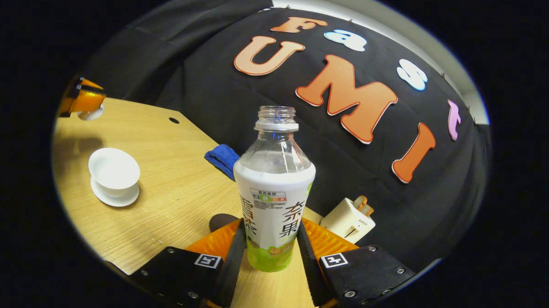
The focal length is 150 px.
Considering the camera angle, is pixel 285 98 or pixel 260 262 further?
pixel 285 98

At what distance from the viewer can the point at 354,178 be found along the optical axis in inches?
21.76

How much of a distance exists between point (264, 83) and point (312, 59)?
273mm

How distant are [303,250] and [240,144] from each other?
23.64 inches

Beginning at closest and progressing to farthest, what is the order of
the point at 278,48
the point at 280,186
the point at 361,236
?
the point at 280,186 → the point at 361,236 → the point at 278,48

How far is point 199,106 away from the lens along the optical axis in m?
0.660

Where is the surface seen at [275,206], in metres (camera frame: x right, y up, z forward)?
(0.001, -0.038, 0.089)

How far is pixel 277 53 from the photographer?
1.840 ft

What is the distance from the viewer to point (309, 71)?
55.6 centimetres

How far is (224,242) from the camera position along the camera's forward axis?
0.089 m

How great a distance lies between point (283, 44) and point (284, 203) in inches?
31.56

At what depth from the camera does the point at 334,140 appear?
22.08 inches

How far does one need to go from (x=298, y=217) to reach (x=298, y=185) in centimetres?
3.8

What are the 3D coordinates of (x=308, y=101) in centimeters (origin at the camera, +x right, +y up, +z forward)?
(14.2, 24.5, 56.7)

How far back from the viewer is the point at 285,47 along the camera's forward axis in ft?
1.788

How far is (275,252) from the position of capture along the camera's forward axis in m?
0.112

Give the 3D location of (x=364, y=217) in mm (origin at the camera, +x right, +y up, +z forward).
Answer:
(281, -222, 357)

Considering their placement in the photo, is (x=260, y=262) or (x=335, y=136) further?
(x=335, y=136)

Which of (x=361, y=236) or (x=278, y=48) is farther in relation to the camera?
(x=278, y=48)

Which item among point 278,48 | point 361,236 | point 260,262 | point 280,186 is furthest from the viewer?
point 278,48

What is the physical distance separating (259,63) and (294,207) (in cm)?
73.1

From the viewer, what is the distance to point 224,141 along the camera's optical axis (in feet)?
2.169
